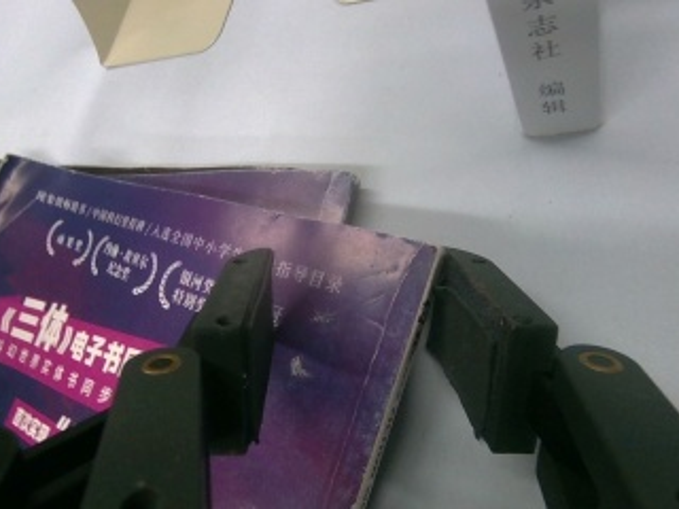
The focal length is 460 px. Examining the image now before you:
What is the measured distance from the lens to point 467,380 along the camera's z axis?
0.08m

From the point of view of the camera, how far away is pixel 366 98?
0.15 metres

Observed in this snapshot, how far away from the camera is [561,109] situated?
104mm

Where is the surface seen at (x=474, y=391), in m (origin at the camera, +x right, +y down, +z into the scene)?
(0.023, 0.023, 0.079)

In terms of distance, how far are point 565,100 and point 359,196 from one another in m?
0.06

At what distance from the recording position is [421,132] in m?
0.13

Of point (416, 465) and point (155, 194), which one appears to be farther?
point (155, 194)

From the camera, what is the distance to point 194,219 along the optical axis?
129 mm

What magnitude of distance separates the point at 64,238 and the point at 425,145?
0.438 feet

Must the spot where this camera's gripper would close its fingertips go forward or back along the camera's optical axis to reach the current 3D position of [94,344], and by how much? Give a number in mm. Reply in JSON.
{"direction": "forward", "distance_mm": 27}

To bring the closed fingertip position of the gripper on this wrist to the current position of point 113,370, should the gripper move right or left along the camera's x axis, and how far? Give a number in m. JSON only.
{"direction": "left", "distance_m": 0.068}

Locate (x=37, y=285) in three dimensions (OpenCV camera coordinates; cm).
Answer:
(-11.4, 1.2, 16.6)

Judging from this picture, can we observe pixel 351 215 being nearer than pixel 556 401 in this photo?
No

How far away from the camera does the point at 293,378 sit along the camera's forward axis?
94mm

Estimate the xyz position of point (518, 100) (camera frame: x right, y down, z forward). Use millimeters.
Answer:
(39, -34, 103)

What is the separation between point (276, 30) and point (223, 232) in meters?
0.10

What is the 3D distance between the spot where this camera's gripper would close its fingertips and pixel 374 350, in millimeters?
26

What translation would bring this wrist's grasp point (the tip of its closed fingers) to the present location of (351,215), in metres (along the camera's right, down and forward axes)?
(0.001, -0.020, 0.023)

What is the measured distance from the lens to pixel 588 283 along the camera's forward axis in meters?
0.10

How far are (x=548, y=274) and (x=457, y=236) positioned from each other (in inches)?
0.91

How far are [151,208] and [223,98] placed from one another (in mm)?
63

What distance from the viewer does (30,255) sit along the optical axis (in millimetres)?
173

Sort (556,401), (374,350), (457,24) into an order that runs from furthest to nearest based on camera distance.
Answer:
(457,24) → (374,350) → (556,401)

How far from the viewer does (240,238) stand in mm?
116

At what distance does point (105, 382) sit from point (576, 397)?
12.2 centimetres

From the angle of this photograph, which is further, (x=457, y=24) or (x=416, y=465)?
(x=457, y=24)

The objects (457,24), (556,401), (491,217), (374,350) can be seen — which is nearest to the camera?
(556,401)
